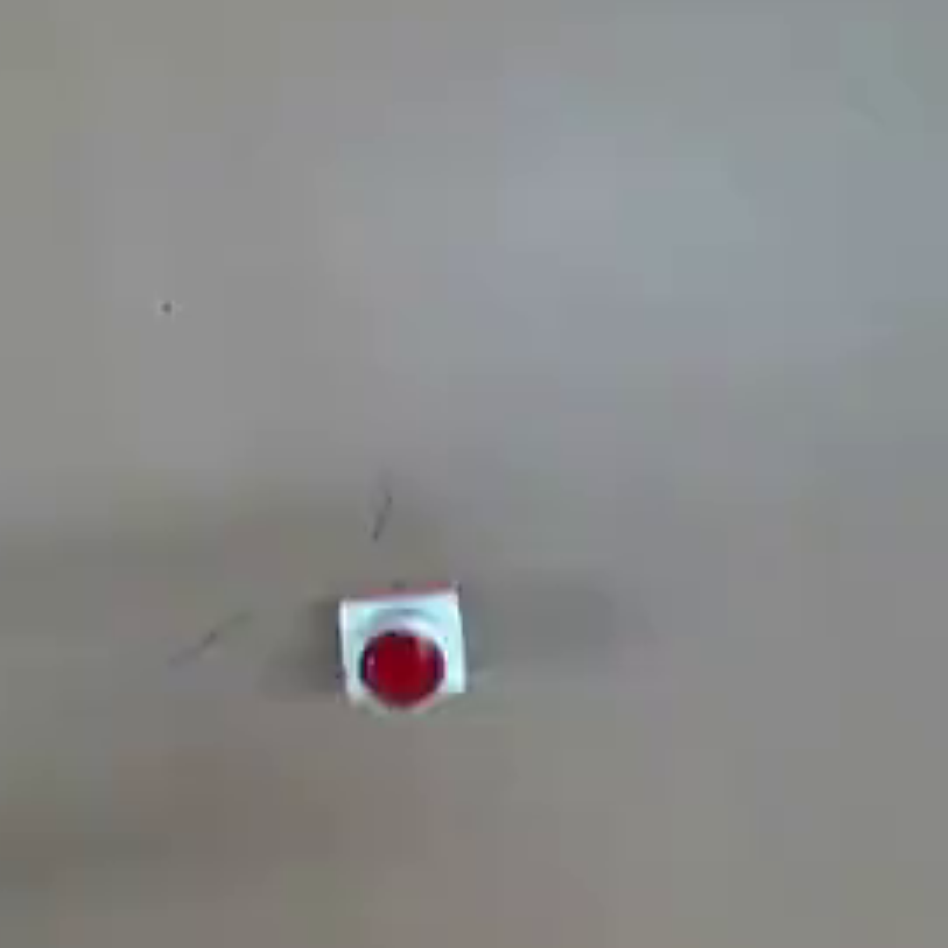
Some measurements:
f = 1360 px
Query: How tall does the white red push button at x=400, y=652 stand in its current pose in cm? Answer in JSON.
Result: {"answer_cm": 7.9}
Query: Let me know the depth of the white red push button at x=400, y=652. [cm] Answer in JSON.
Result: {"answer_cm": 39.1}
